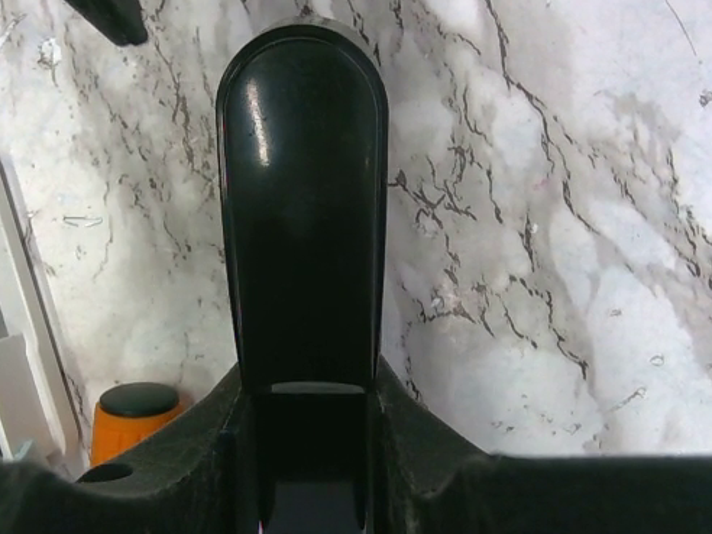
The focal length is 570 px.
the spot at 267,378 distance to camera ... 106 mm
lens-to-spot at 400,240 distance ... 167 mm
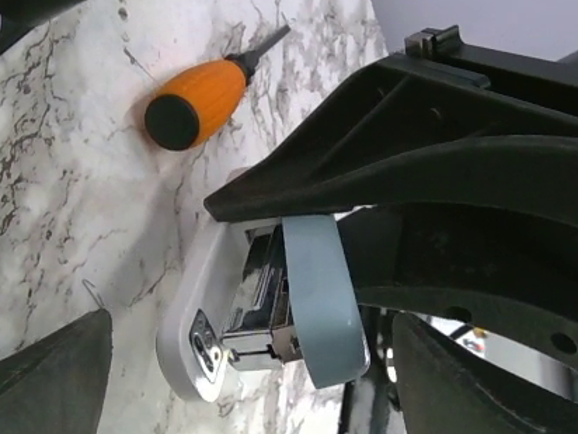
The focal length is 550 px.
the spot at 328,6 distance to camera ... 458 mm
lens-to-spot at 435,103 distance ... 171 mm
